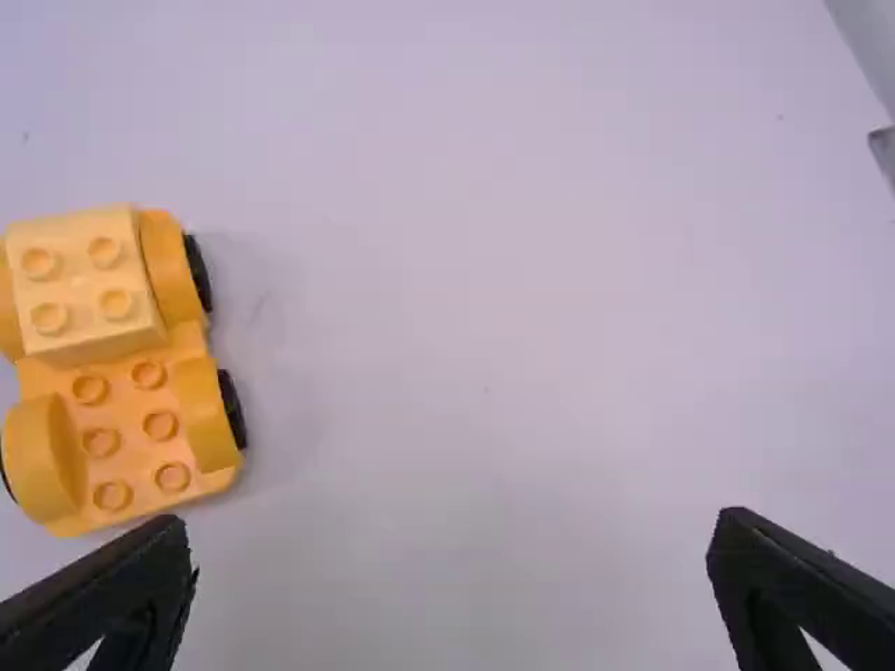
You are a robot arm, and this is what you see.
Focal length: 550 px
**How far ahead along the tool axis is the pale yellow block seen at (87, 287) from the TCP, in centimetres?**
7.1

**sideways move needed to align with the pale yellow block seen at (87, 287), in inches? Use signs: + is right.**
-4.0

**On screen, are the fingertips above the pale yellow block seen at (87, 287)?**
no

